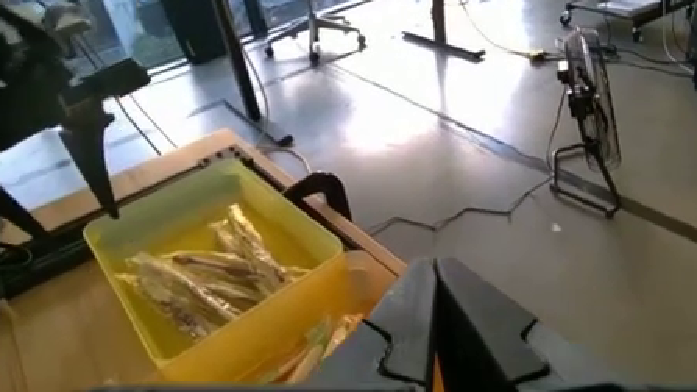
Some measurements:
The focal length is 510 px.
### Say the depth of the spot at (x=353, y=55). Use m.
3.41 m.

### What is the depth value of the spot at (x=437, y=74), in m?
2.95 m.

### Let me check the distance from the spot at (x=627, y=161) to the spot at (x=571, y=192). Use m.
0.35 m.

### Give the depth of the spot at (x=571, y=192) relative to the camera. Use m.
1.85 m.

